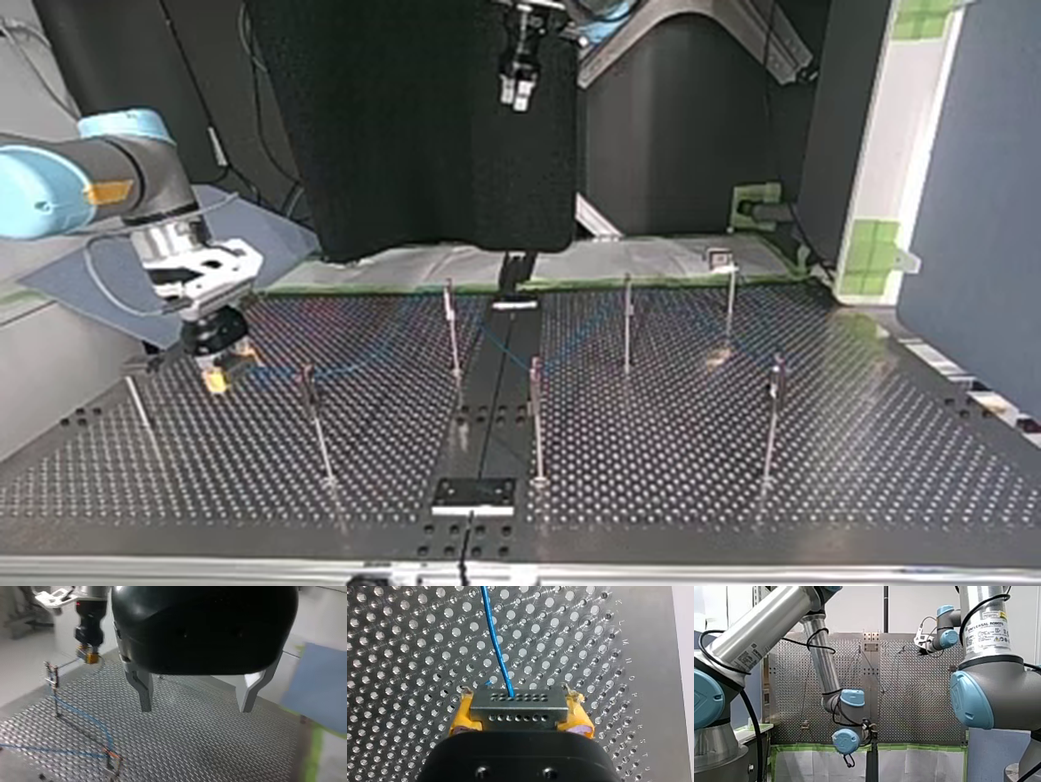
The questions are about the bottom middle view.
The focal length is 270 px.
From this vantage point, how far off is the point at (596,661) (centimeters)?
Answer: 28.2 cm.
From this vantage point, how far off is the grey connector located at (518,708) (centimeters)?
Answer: 11.8 cm.
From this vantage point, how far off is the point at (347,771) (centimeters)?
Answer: 35.1 cm.
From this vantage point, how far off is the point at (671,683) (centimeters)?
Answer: 28.5 cm.
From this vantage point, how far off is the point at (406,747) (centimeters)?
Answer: 33.3 cm.
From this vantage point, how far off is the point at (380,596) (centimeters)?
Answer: 27.0 cm.
